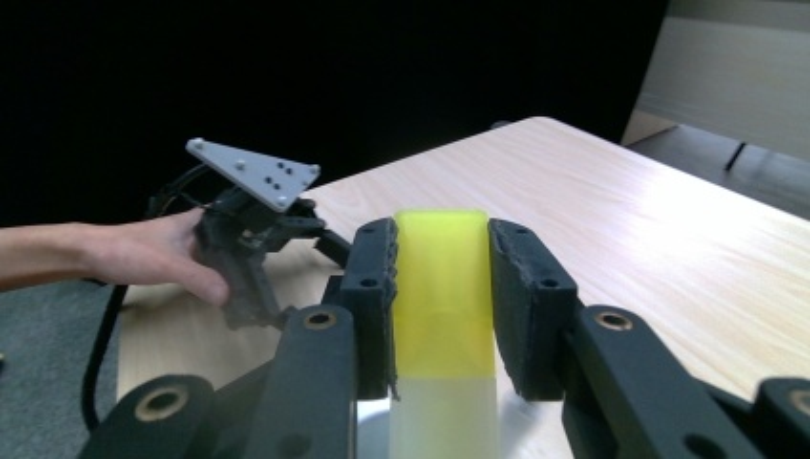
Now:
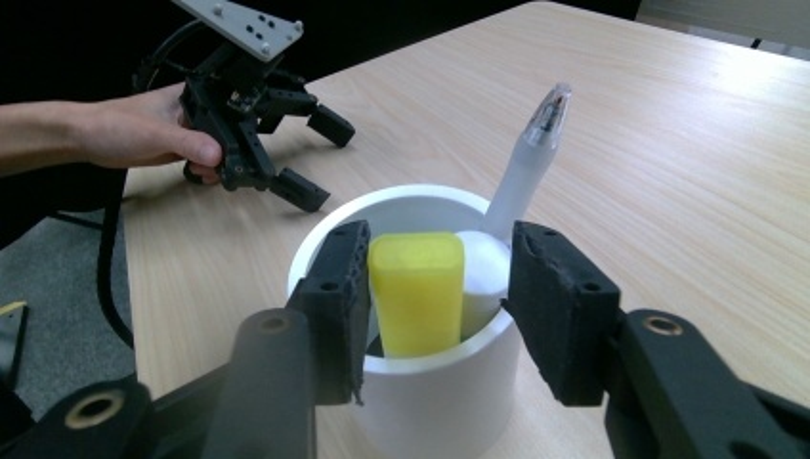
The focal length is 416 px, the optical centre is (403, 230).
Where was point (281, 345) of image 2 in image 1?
on the gripper
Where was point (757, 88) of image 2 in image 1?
[746, 241]
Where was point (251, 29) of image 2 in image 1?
[269, 180]
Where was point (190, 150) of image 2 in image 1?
[197, 287]
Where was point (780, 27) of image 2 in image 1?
[767, 135]
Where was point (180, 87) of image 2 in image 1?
[194, 214]
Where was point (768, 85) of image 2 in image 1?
[757, 238]
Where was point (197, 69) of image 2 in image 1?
[213, 205]
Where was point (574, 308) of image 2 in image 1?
on the gripper
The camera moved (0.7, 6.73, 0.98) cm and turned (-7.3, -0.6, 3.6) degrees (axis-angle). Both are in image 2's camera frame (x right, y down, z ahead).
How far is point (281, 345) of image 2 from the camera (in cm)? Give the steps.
Same point in image 1: it moves with the camera, so can't triangulate
Depth by eye ≈ 6.4 cm
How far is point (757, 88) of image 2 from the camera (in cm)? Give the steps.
Same point in image 1: (746, 241)
Lens distortion: small
With the camera's turn undone = (746, 241) rotated by (7.3, 0.6, -3.6) degrees = (755, 166)
Disparity in y = 166 - 88 = 78 px
Pixels from centre = 166 - 230 = -64 px
Depth = (focal length · move down - pixels from centre · move ahead) / disparity = (416 · 6.73 - (-64) · 0.98) / 78 = (2799.68 - (-62.72)) / 78 = 2862.4 / 78 = 36.7 cm
